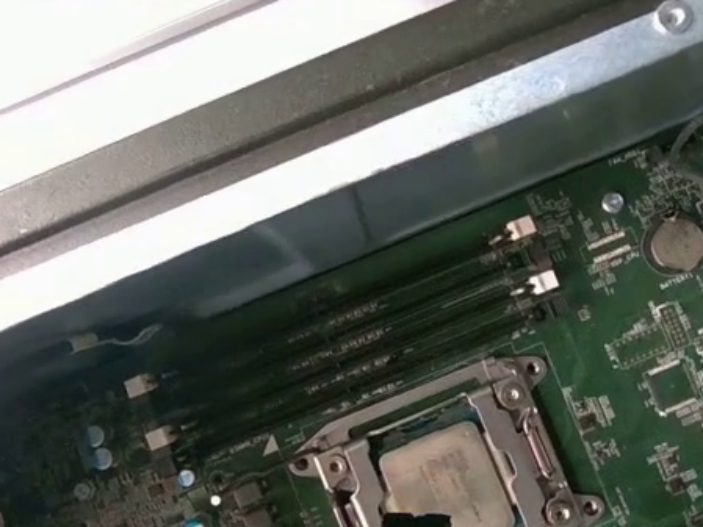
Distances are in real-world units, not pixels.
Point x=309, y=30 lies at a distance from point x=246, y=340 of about 13.5 centimeters.
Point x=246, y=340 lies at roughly 23.7 centimeters from the camera.
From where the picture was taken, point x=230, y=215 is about 9.0 centimeters away.
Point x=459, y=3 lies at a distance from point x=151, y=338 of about 18.0 centimeters.
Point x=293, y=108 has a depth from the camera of 8.9 centimeters.
